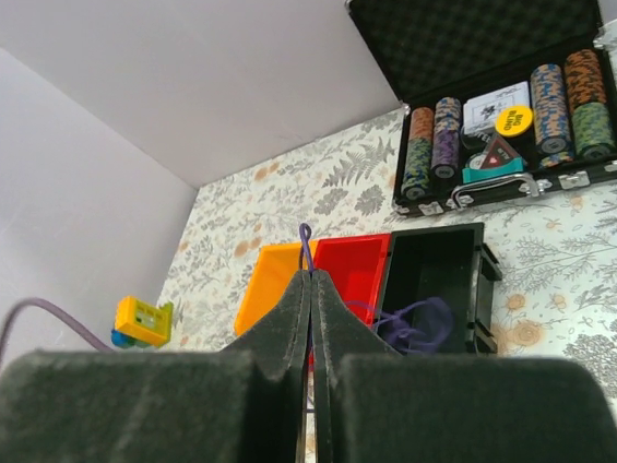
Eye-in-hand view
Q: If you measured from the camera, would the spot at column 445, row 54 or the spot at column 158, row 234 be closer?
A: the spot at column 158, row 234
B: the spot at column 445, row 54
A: B
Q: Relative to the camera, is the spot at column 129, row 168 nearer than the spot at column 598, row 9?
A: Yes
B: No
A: B
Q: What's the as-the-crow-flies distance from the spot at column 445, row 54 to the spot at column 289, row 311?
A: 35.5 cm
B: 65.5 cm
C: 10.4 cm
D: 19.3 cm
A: B
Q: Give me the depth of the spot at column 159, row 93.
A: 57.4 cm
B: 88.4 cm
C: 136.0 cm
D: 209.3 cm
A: B
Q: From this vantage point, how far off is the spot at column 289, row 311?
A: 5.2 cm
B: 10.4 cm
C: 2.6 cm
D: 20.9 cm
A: B
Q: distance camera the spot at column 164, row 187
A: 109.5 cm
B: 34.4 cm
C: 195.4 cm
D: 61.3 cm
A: A
